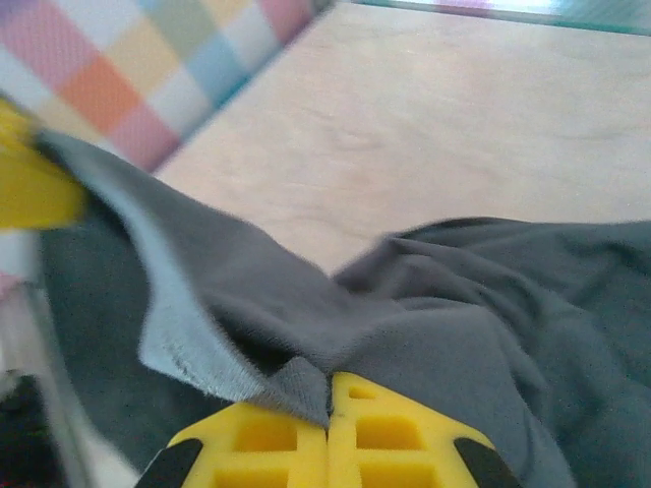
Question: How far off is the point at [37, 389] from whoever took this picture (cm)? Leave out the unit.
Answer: 47.5

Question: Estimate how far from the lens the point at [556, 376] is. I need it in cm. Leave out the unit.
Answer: 24.6

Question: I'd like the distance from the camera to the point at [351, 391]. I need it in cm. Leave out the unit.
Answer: 8.2

